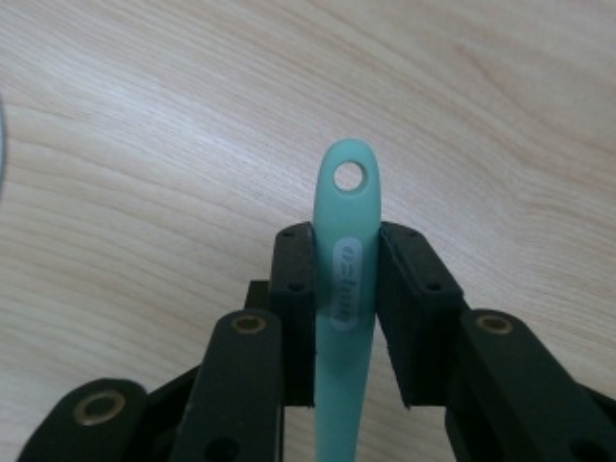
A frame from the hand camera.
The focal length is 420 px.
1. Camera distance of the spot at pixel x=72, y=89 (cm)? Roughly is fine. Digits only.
17
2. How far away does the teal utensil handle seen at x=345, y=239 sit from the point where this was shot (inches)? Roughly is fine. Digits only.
4
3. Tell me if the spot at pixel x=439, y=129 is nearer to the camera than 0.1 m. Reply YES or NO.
NO
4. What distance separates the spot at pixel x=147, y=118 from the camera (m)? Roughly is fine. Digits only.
0.17
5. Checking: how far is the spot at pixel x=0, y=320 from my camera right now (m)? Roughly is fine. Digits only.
0.16
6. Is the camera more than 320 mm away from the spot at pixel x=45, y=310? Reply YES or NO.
NO
